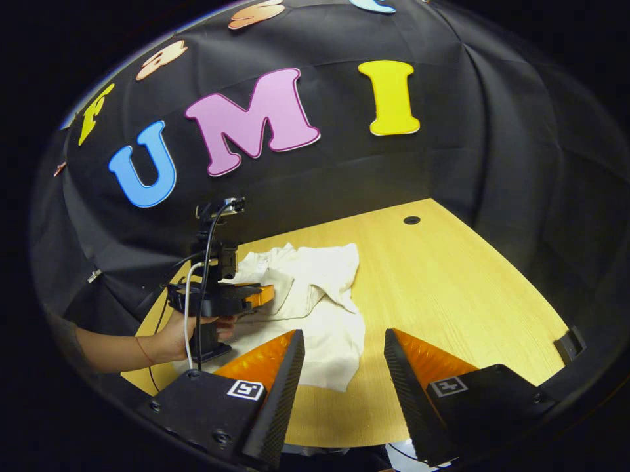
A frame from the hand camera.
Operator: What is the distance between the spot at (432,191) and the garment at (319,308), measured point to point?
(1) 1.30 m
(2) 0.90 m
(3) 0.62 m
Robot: 3
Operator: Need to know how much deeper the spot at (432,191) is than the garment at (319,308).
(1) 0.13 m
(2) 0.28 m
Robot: 2
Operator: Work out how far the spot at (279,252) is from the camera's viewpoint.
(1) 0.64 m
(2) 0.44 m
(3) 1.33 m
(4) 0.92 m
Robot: 1
